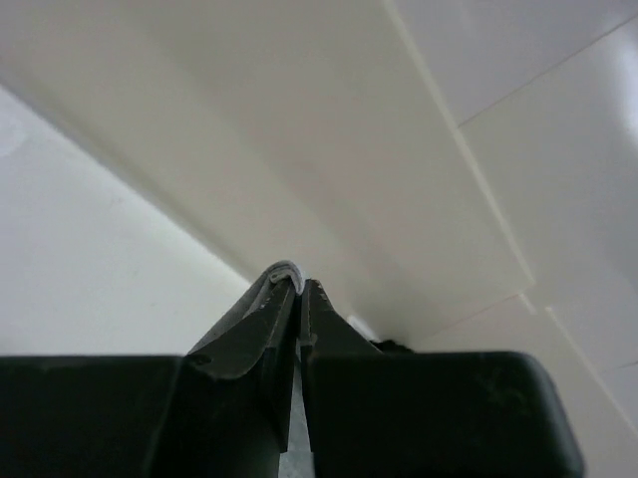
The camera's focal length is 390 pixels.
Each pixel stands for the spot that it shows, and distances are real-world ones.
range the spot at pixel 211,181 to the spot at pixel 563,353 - 101.5 cm.
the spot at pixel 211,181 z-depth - 74.6 cm.
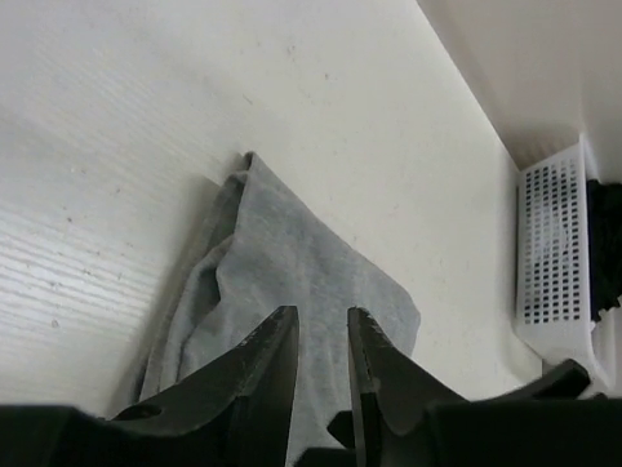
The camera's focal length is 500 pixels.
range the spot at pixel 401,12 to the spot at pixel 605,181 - 54.1 cm.
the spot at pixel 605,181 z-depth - 84.6 cm.
